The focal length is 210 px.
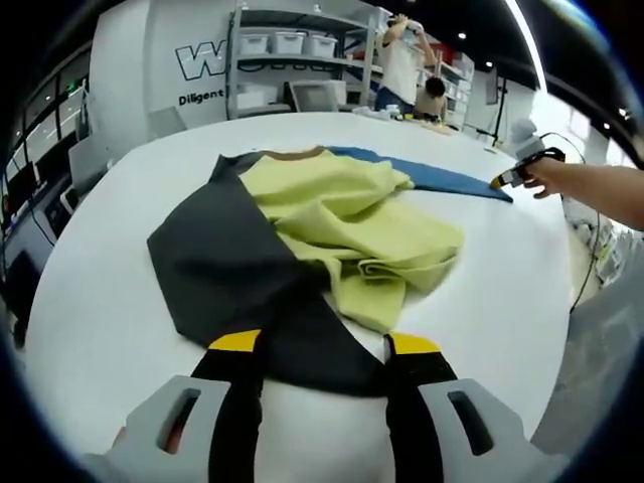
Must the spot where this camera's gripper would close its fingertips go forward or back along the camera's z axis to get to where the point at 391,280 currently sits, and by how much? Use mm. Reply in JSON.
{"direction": "forward", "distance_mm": 29}

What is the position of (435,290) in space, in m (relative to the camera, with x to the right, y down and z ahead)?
(0.090, 0.041, 0.158)

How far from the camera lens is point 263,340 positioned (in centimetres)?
10.2

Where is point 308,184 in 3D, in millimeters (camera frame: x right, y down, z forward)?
(-20, -63, 230)

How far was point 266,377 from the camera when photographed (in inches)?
4.01

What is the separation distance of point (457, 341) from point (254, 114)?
93.59 inches

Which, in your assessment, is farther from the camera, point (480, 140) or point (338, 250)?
point (480, 140)

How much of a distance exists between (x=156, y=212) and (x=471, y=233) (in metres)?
0.411

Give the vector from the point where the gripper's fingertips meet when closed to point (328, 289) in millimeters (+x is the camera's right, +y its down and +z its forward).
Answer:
(4, -15, 30)

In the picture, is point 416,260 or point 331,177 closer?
point 416,260

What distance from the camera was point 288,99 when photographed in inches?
72.39

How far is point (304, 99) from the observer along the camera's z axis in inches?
53.95

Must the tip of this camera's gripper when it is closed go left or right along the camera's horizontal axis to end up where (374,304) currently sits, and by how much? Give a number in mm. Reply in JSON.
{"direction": "right", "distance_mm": 36}

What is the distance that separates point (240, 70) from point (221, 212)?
255.4 cm

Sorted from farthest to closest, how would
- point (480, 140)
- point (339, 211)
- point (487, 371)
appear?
1. point (480, 140)
2. point (339, 211)
3. point (487, 371)

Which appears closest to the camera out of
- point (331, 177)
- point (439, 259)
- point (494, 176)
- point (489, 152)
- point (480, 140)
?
point (439, 259)

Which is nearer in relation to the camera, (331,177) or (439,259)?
(439,259)

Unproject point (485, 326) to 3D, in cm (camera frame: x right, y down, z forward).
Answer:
(13.0, 7.0, 12.9)

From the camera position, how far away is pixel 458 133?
4.076 feet

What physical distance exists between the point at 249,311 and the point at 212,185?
199mm

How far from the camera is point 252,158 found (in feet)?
1.050

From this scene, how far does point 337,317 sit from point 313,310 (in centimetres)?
1.6

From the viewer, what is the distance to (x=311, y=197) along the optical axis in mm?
230

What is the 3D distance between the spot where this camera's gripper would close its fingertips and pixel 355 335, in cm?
2.4

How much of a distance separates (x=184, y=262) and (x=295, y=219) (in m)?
0.101

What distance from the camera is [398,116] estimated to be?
1029 millimetres

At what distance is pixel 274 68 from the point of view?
1860mm
